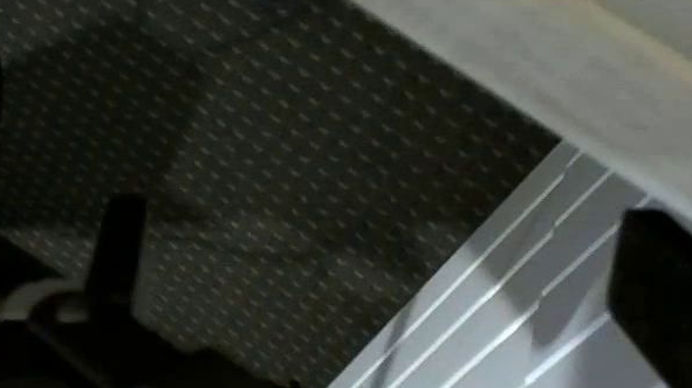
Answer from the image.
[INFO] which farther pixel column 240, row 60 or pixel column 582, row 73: pixel column 240, row 60
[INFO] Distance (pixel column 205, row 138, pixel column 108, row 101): 5.3 inches
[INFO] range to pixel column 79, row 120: 42.4 inches
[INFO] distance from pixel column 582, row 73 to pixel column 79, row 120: 40.2 inches
